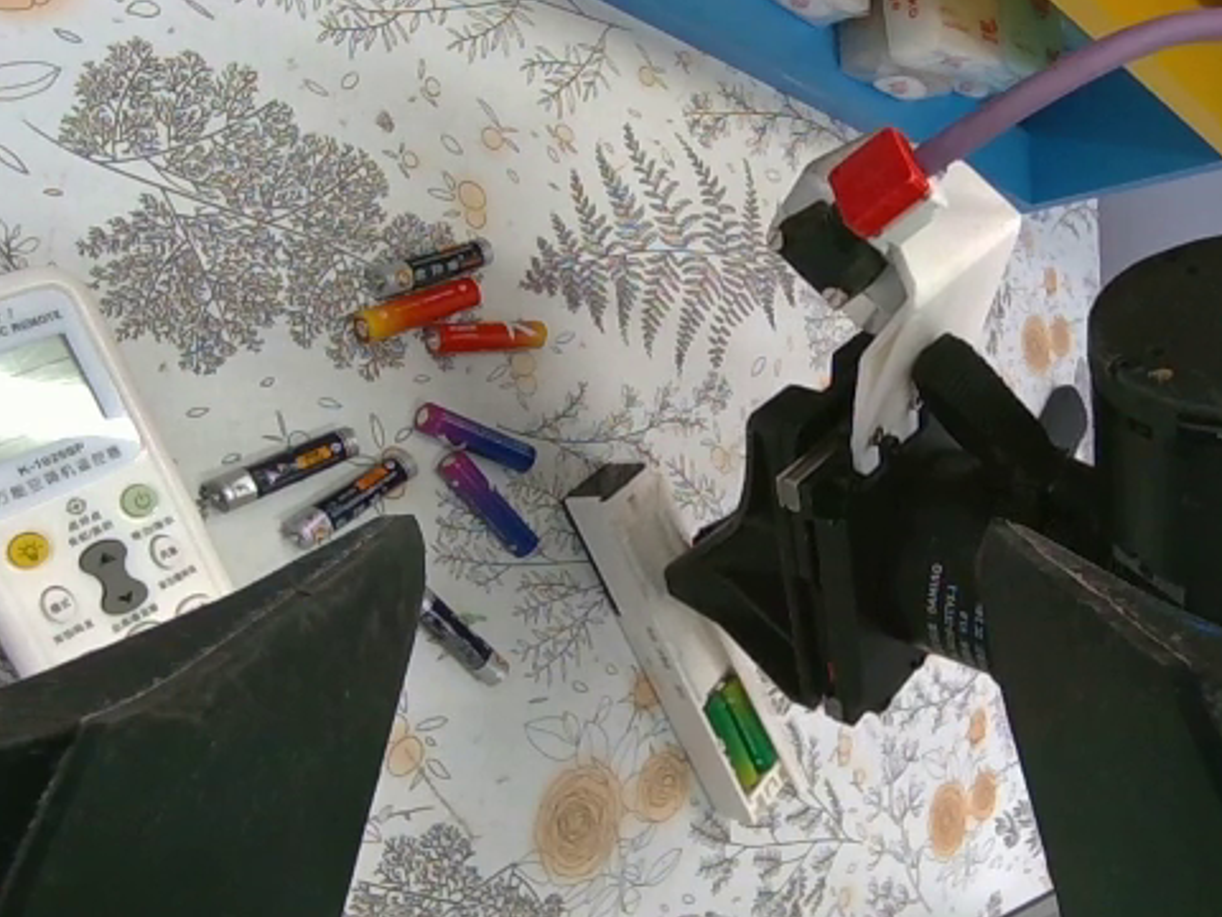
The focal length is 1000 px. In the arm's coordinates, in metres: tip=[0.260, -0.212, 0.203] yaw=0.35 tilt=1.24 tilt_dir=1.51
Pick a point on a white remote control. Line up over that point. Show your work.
White remote control: pixel (49, 487)
Where the gripper would land: (227, 566)
Offset right in the image ≈ -0.042 m
Offset up in the image ≈ 0.016 m
Image right, in the arm's axes = (cos(yaw), sin(yaw)) = (cos(0.35), sin(0.35)) = (0.939, 0.343)
Image up, in the arm's axes = (-sin(yaw), cos(yaw)) = (-0.343, 0.939)
Move = offset right × image right + offset up × image up = -0.042 × (0.939, 0.343) + 0.016 × (-0.343, 0.939) = (-0.045, 0.001) m
New position = tip + move = (0.260, -0.212) + (-0.045, 0.001) = (0.215, -0.211) m
Length of the move = √((-0.045)² + 0.001²) = 0.045 m
Lined up before moving (within 0.02 m)? 0.045 ≥ 0.02, so no
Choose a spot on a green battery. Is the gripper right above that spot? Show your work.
Green battery: pixel (716, 709)
Where the gripper would land: (227, 566)
Offset right in the image ≈ 0.185 m
Offset up in the image ≈ -0.050 m
Image right, in the arm's axes = (cos(yaw), sin(yaw)) = (cos(0.35), sin(0.35)) = (0.939, 0.343)
Image up, in the arm's axes = (-sin(yaw), cos(yaw)) = (-0.343, 0.939)
Move = offset right × image right + offset up × image up = 0.185 × (0.939, 0.343) + (-0.050) × (-0.343, 0.939) = (0.191, 0.017) m
New position = tip + move = (0.260, -0.212) + (0.191, 0.017) = (0.451, -0.195) m
Length of the move = √(0.191² + 0.017²) = 0.192 m
Lined up (within 0.02 m)? 0.192 ≥ 0.02, so no
